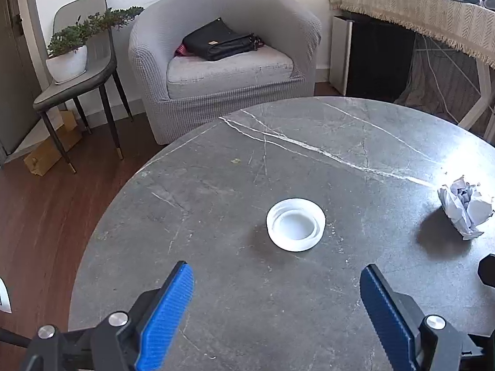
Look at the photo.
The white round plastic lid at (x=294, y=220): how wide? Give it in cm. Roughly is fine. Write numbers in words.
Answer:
four centimetres
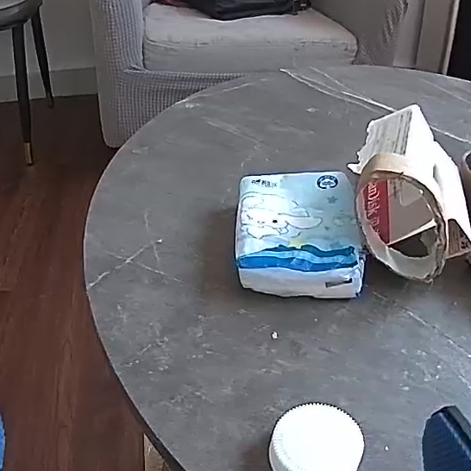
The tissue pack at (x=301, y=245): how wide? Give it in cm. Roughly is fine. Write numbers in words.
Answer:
six centimetres
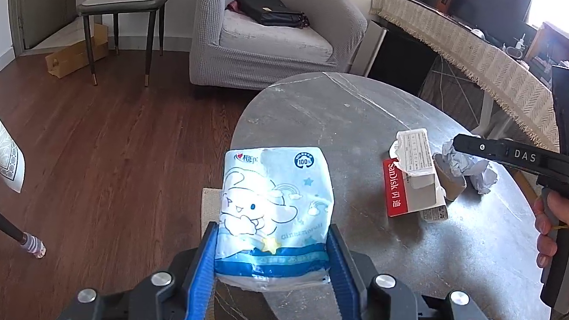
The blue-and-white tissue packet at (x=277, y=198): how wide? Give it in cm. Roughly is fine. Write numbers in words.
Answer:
five centimetres
